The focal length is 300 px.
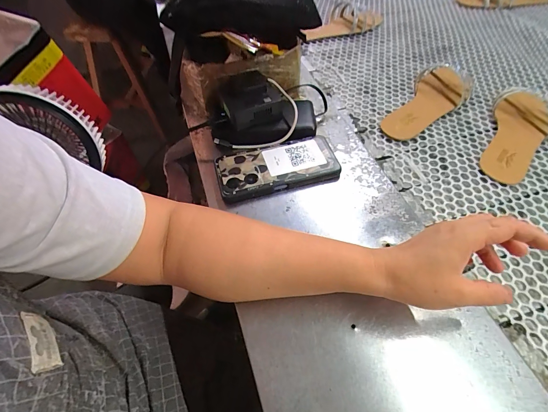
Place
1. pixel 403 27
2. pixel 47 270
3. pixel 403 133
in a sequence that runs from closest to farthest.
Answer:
1. pixel 47 270
2. pixel 403 133
3. pixel 403 27

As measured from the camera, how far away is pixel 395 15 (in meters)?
0.73

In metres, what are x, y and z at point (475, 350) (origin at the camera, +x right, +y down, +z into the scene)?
(0.189, 0.136, 0.281)

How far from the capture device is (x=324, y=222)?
365mm

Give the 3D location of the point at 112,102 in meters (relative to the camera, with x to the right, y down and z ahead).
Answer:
(-0.799, -0.508, 1.476)

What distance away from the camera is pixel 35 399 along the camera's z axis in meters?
0.21

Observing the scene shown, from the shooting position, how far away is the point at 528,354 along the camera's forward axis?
0.999 ft

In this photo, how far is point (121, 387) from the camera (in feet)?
1.15

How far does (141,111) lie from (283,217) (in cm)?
133.3

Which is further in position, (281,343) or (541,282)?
(541,282)

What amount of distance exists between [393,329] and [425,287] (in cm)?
7.1

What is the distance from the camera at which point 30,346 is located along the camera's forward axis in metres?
0.21

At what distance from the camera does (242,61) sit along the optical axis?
426 millimetres

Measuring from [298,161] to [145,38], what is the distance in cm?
91.9

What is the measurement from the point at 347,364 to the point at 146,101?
145.5cm

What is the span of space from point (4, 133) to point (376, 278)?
292 millimetres

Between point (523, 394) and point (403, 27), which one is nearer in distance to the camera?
point (523, 394)

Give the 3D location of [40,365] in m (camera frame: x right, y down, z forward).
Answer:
(-0.171, 0.117, 0.220)

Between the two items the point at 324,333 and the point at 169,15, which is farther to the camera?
the point at 169,15

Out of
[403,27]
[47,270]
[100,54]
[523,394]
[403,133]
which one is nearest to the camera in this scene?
[47,270]

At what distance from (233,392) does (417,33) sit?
2.632ft

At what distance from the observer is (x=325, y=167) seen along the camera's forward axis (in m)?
0.40

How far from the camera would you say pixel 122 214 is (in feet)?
0.82
